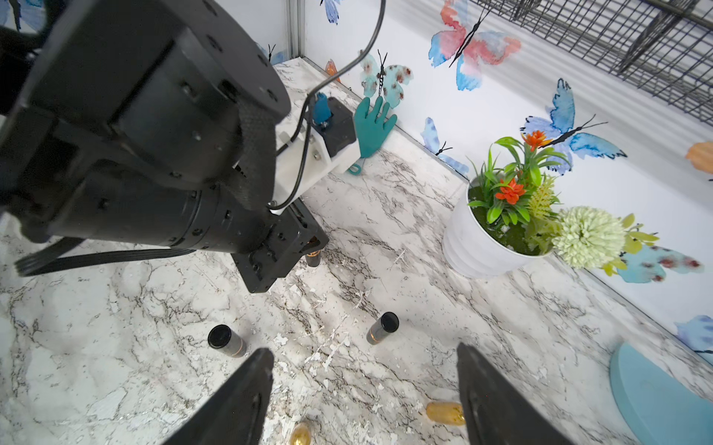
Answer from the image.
In the left-right direction, how far is the white flower pot at x=476, y=255 from the fingers in metres? Count right as positive. 0.154
How much reach is still needed along the approach axis to get level with the white flower pot at x=476, y=255 in metres? 0.215
